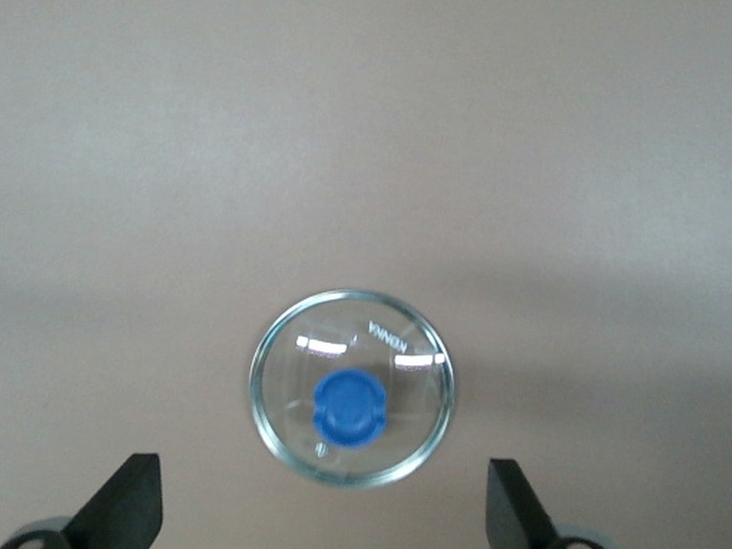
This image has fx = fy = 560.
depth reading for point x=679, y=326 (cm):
46
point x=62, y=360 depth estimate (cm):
47
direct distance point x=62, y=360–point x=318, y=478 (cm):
24
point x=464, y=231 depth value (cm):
46
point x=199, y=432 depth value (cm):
48
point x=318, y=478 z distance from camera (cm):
48
